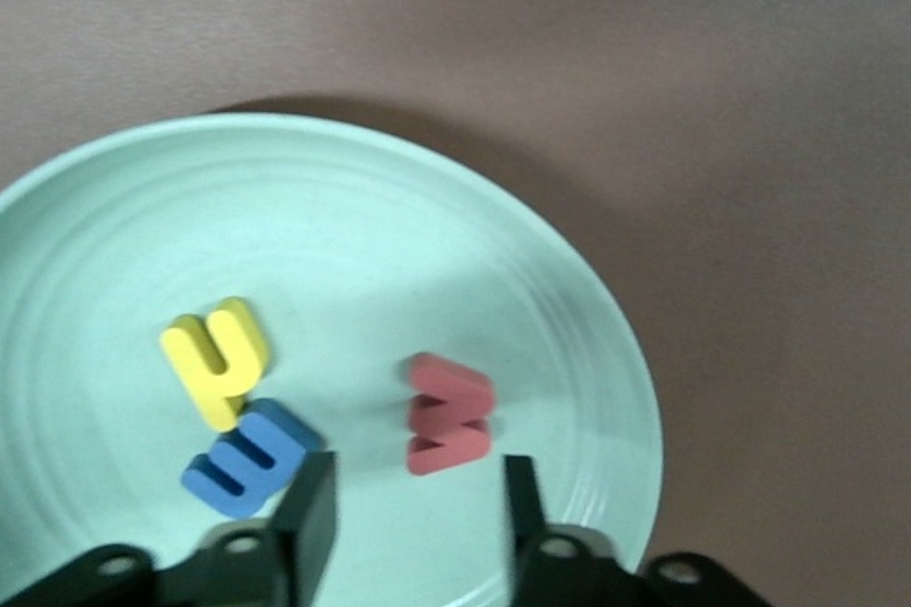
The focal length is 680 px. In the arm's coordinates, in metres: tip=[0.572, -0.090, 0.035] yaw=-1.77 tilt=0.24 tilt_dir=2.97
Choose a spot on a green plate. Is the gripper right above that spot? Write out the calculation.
Green plate: at (51, 430)
Going straight down, the gripper lands at: (422, 439)
Error right in the image ~ -0.107 m
Error up in the image ~ 0.004 m
Image right, in the arm's axes = (cos(yaw), sin(yaw)) = (cos(-1.77), sin(-1.77)) = (-0.198, -0.980)
Image up, in the arm's axes = (-sin(yaw), cos(yaw)) = (0.980, -0.198)
Move = error right * image right + error up * image up = -0.107 * (-0.198, -0.980) + 0.004 * (0.980, -0.198) = (0.025, 0.104) m
Goal = tip + move = (0.572, -0.090) + (0.025, 0.104) = (0.597, 0.014) m
Length of the move = sqrt(0.025**2 + 0.104**2) = 0.107 m
Lined up (within 0.02 m)? 0.107 >= 0.02, so no
